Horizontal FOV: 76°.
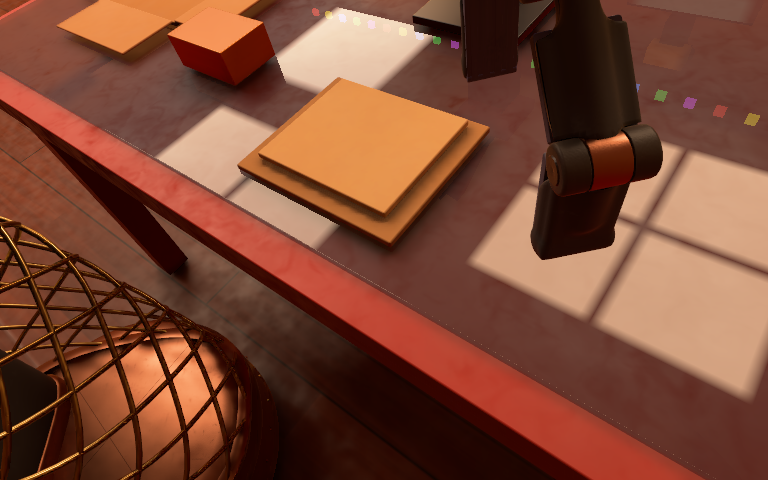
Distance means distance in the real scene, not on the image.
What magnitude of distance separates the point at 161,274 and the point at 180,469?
0.706 metres

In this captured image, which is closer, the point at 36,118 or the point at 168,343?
the point at 36,118

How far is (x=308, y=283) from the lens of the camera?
1.494ft

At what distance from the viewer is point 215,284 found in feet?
4.585

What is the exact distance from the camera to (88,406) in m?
1.002

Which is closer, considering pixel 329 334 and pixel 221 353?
pixel 221 353

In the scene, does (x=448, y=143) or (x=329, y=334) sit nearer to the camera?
(x=448, y=143)

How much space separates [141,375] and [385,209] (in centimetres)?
82.2

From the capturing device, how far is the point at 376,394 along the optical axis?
112.4 cm

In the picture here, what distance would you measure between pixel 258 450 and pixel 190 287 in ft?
1.999

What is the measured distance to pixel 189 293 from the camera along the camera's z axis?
139.3 cm

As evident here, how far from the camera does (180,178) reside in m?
0.579

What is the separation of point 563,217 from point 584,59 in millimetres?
47

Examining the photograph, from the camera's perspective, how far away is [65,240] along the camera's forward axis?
161.4 centimetres

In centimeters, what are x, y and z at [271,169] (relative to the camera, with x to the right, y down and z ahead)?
(-12.3, -7.7, 53.7)

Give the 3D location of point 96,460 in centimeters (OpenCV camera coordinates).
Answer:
(-54.5, 41.8, 93.0)

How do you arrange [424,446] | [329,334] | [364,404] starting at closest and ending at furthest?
[424,446]
[364,404]
[329,334]

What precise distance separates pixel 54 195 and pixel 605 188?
6.765ft

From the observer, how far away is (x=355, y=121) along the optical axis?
548 mm

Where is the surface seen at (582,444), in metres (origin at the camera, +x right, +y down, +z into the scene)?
(0.136, 0.140, 0.335)

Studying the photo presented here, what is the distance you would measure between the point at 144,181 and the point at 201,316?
2.720ft

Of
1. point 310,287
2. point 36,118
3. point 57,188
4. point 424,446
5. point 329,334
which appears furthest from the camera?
point 57,188

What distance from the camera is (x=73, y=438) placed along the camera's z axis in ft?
3.165
